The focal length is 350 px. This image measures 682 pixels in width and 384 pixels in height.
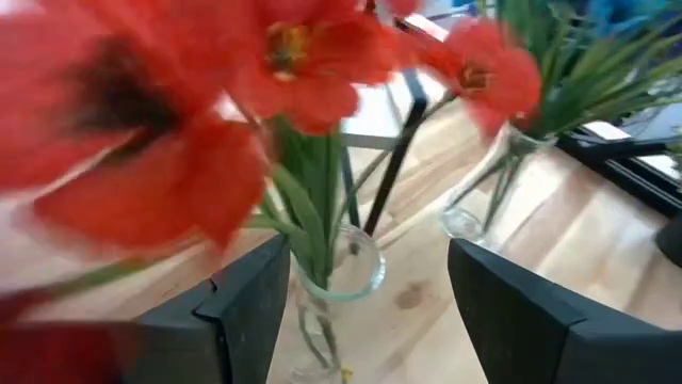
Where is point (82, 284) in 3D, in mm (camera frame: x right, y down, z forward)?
(-210, 72, 275)

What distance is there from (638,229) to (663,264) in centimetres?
5.2

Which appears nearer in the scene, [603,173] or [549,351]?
[549,351]

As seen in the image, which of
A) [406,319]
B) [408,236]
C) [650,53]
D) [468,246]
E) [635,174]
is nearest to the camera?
[468,246]

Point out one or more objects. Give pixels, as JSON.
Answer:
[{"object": "red-flower vase", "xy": [330, 283]}]

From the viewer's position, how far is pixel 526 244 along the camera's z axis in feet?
1.323

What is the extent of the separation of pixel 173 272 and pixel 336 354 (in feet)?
0.510

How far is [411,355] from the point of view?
0.291m

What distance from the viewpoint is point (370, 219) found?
307 mm

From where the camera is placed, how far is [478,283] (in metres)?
0.095

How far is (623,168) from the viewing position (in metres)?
0.519

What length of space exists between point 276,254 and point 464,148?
46.4cm

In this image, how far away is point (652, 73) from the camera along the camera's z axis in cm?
22.4

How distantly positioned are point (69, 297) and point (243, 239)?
0.140 m

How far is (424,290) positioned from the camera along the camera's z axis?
13.19 inches

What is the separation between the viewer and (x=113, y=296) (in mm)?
274

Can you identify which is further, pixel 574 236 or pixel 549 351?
pixel 574 236

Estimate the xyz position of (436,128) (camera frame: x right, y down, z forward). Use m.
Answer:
(0.142, -0.100, 0.526)
